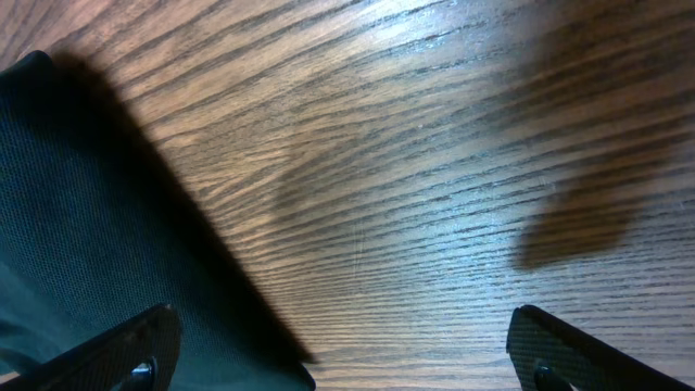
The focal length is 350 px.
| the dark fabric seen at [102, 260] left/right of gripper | left |
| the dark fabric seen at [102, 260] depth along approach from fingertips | 41 millimeters |
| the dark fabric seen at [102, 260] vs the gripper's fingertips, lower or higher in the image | higher |
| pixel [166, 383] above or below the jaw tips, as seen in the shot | below |
